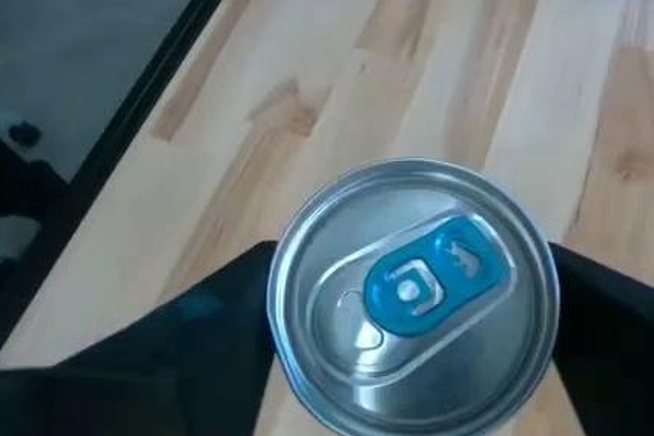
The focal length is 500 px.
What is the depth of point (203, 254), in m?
0.245
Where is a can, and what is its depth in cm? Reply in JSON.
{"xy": [413, 281], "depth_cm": 8.9}
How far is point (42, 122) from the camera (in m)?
0.296
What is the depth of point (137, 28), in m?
0.318
